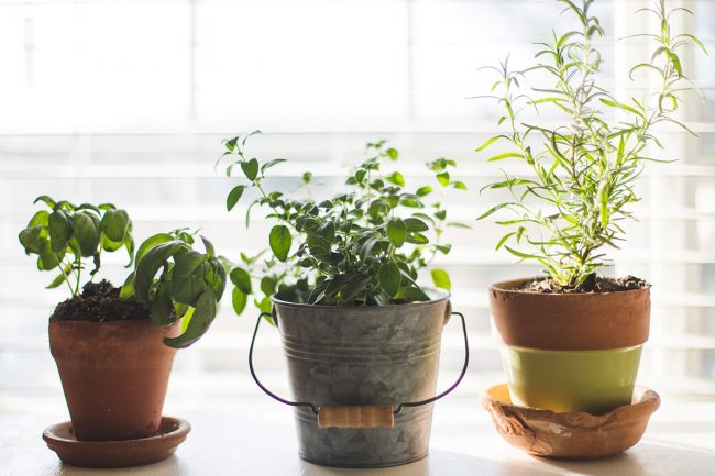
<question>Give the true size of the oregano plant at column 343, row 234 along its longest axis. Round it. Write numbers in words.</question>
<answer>Seven inches.</answer>
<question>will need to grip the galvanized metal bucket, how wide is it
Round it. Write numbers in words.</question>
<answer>Five inches.</answer>
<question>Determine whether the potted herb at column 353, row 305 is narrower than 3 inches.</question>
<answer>Nope.</answer>
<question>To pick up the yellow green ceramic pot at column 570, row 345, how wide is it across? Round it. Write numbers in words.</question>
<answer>Four inches.</answer>
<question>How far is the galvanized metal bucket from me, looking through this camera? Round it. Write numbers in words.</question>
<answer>Thirty-eight inches.</answer>
